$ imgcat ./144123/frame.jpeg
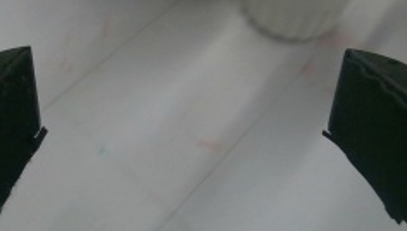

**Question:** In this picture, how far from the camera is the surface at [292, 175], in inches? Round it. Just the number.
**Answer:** 8

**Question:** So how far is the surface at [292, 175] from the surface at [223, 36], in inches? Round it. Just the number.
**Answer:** 4

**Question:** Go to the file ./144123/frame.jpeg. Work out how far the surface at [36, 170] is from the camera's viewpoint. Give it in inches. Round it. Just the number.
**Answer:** 7

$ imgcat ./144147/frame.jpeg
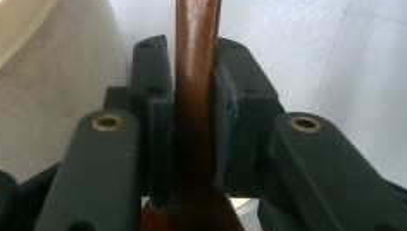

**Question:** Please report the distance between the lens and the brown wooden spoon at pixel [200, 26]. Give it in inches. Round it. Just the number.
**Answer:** 4

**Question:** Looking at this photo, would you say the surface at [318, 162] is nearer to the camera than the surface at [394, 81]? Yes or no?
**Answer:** yes

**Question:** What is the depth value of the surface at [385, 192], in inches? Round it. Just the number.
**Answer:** 3

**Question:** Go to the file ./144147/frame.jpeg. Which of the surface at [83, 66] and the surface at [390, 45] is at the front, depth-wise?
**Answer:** surface at [83, 66]

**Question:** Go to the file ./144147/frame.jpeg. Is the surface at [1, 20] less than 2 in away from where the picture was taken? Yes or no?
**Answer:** no

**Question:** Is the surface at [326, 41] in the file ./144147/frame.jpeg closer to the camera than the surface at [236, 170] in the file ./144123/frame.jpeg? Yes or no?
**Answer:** no

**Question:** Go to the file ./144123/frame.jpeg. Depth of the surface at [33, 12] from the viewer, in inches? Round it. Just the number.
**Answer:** 9

